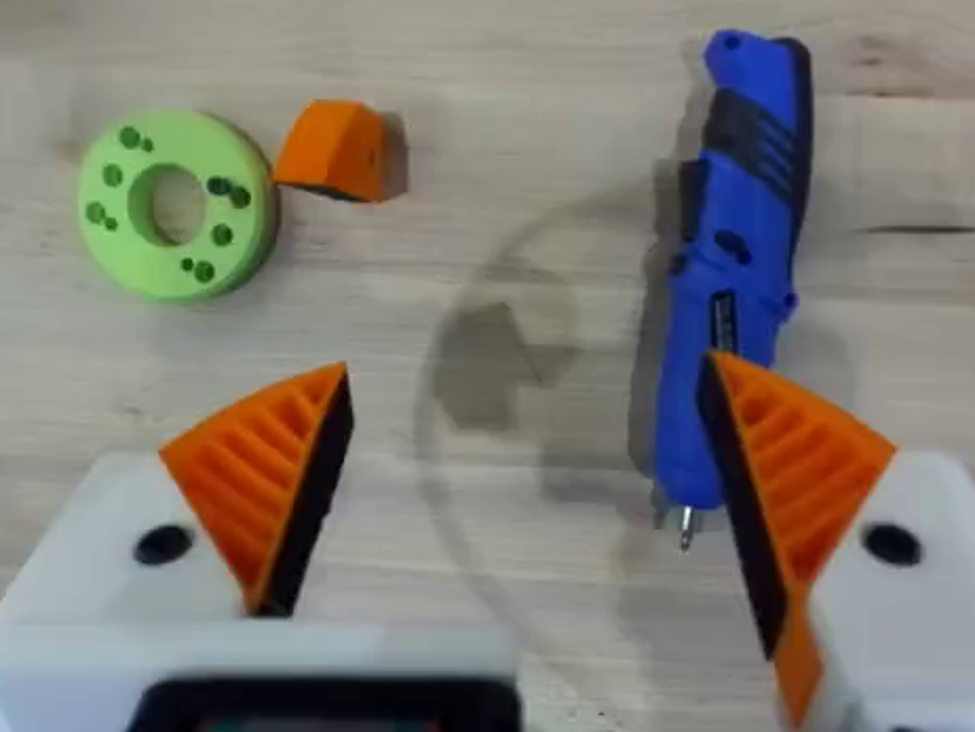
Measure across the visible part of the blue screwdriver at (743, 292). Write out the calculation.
Physical size ≈ 5.4 cm
Edges: (670, 286), (796, 298)
Size in the image = √((796 - 670)² + (298 - 286)²) = 127 px
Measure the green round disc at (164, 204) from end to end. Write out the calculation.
Physical size ≈ 9.1 cm
Edges: (77, 204), (273, 204)
Size in the image = 273 - 77 = 196 px
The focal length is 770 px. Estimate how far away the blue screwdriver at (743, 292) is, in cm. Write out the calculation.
Depth = focal length × physical size / size in the image = 770 × 5.4 / 127 = 32.7 cm
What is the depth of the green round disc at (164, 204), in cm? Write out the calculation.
Depth = focal length × physical size / size in the image = 770 × 9.1 / 196 = 35.8 cm
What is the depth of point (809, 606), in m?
0.10
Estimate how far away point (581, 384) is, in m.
0.37
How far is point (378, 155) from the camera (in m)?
0.35
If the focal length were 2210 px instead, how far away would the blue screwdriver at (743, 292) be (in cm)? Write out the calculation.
Depth = focal length × physical size / size in the image = 2210 × 5.4 / 127 = 94.0 cm
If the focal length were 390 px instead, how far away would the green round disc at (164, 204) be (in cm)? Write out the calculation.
Depth = focal length × physical size / size in the image = 390 × 9.1 / 196 = 18.1 cm
